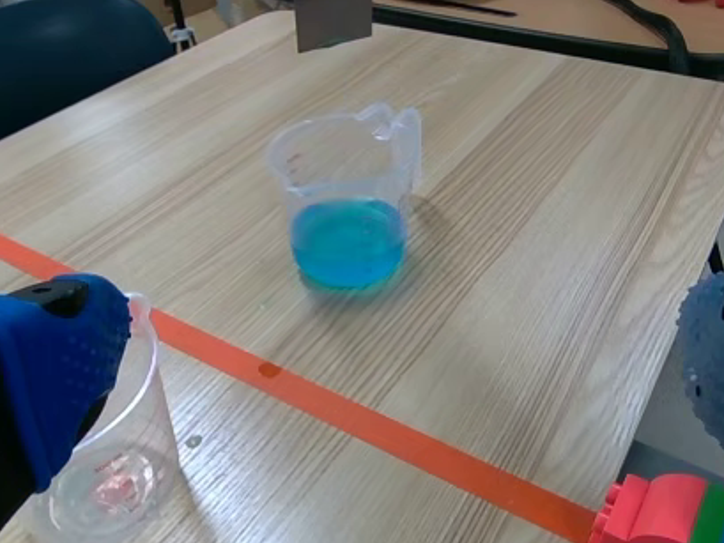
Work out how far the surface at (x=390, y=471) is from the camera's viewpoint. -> 34.0 cm.
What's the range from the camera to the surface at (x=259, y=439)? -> 35.8 cm.
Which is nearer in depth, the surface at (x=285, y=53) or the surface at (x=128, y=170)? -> The surface at (x=128, y=170).
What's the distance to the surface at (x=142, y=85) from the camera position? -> 73.5 cm.
